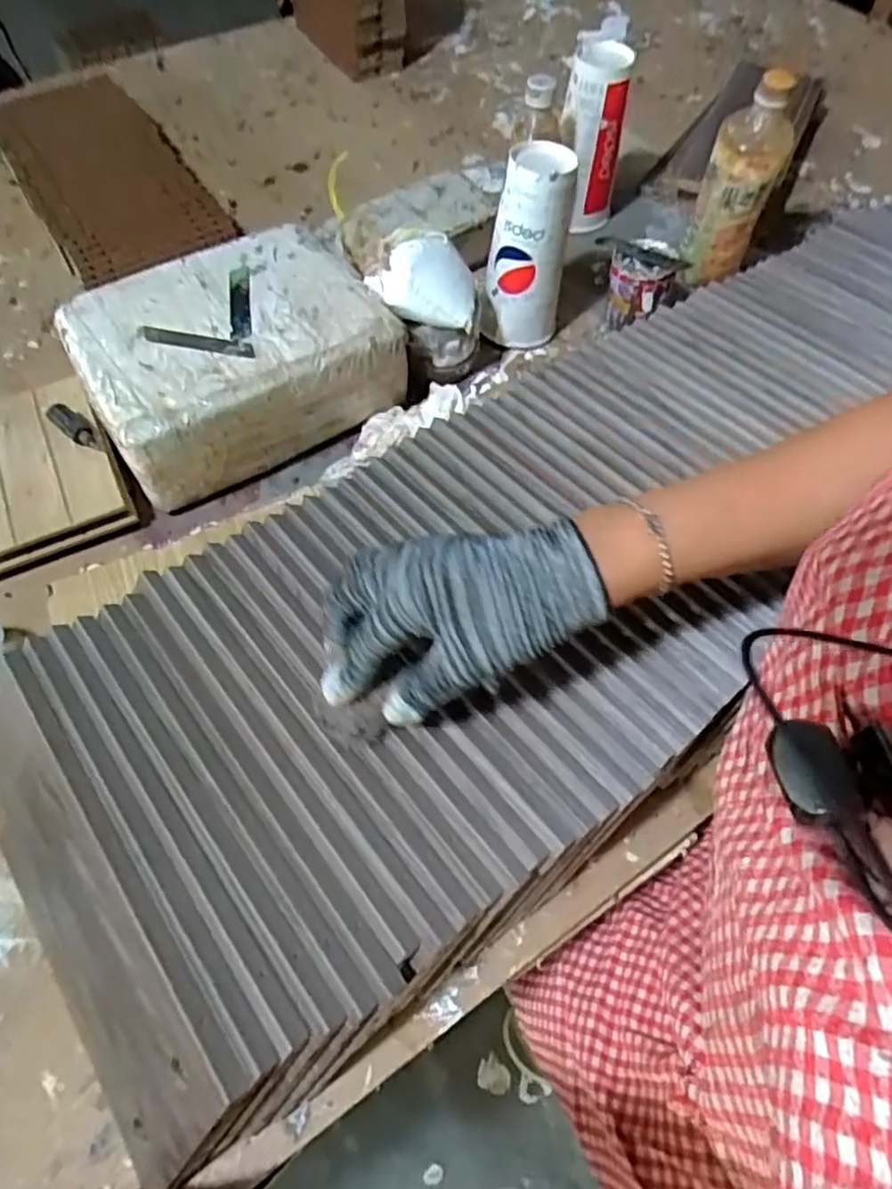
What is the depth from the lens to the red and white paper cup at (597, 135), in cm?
77.4
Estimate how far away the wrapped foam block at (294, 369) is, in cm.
63.8
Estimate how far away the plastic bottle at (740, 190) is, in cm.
70.4
